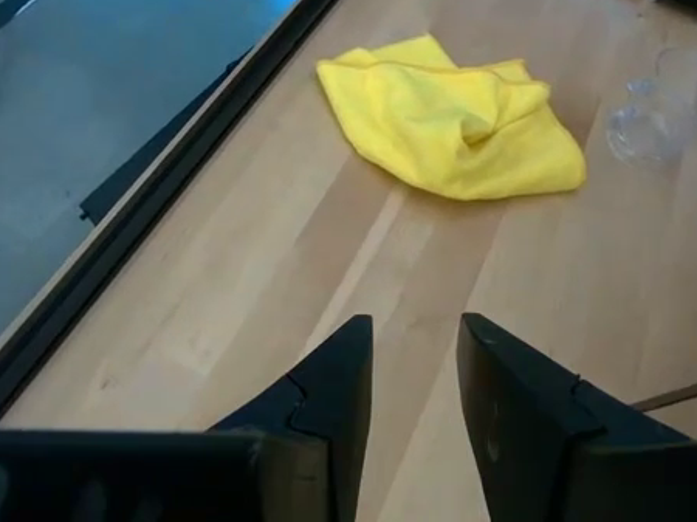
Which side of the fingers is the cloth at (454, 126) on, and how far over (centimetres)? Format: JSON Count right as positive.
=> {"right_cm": 5.3}
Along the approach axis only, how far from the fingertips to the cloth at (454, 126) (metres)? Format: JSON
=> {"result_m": 0.304}
